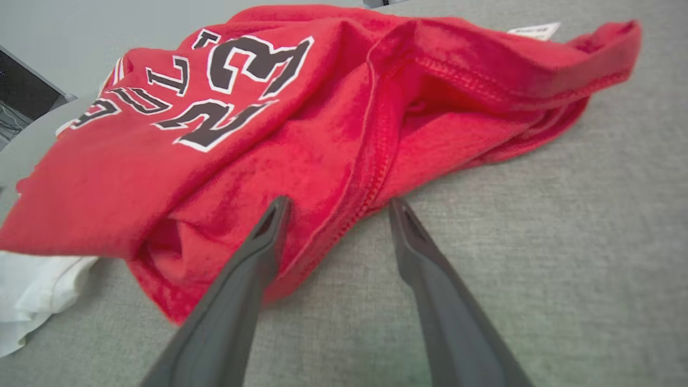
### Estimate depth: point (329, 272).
The camera is 107 mm from point (329, 272).

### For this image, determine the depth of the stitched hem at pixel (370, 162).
Close to 102 mm.

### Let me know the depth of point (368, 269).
Roughly 103 mm from the viewpoint.

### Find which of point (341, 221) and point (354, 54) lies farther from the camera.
Point (354, 54), it's more distant.

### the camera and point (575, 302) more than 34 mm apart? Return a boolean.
true

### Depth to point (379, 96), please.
It's about 105 mm away.

